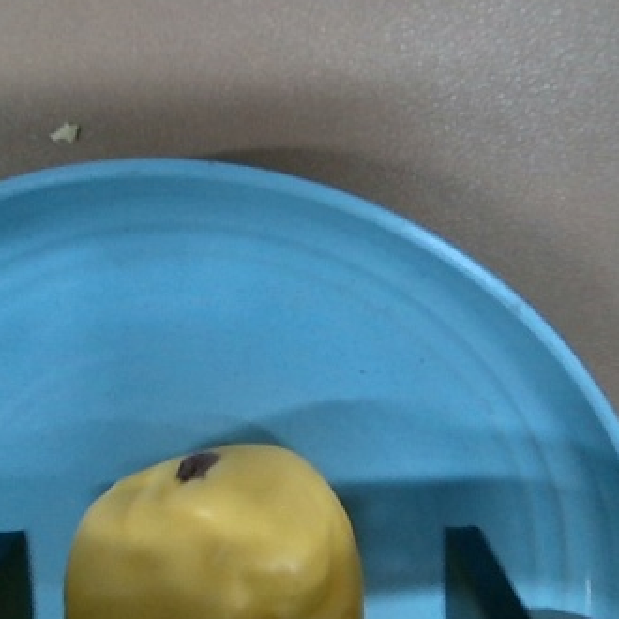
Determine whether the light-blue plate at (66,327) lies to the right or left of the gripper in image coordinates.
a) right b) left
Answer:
b
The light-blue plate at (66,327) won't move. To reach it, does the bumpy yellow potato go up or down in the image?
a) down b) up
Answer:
b
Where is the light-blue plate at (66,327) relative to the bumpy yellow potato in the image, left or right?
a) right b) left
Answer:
b
